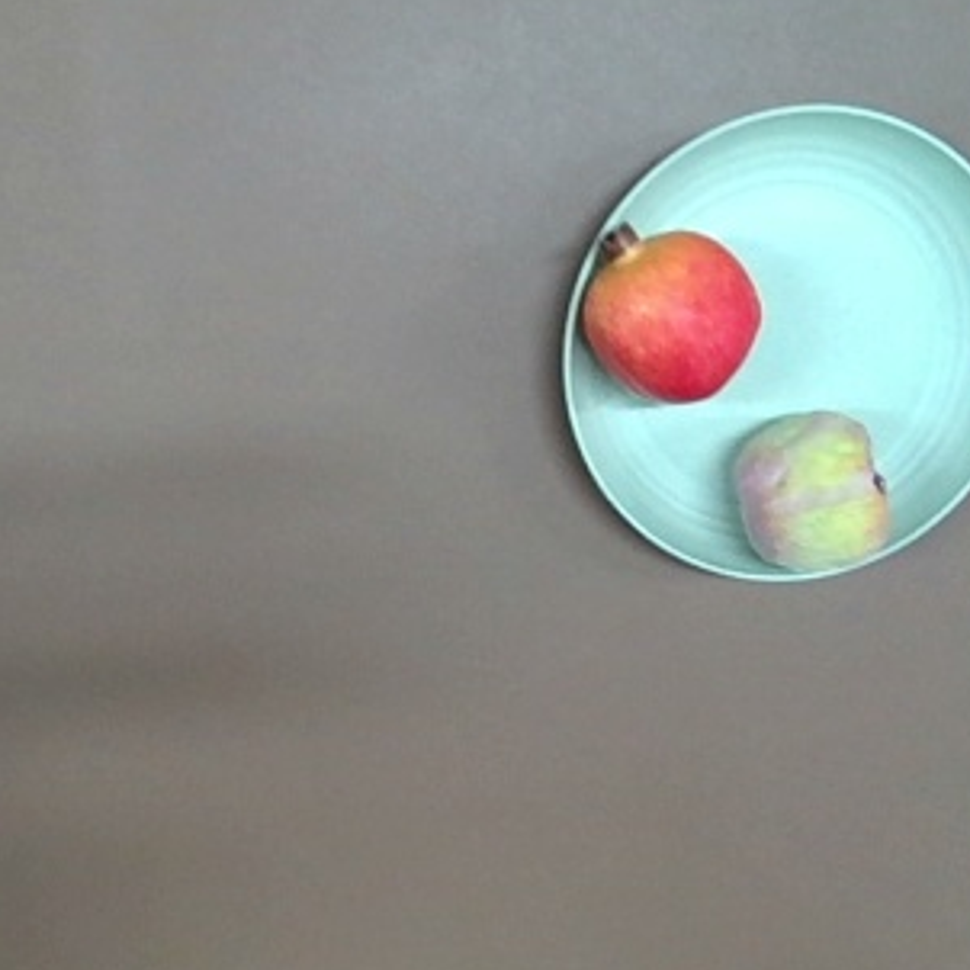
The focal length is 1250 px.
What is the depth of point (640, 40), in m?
0.576
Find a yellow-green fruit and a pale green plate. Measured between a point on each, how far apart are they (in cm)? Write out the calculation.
Yellow-green fruit: at (817, 512), depth ≈ 56.9 cm
Pale green plate: at (881, 255), depth ≈ 60.1 cm
Difference across the image ≈ 13.4 cm
Depth difference = 60.1 - 56.9 = 3.2 cm
Total distance = sqrt(difference across the image^2 + depth difference^2) = sqrt(13.4^2 + 3.2^2) = 13.8 cm
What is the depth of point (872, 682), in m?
0.663
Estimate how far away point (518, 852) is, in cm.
69.0
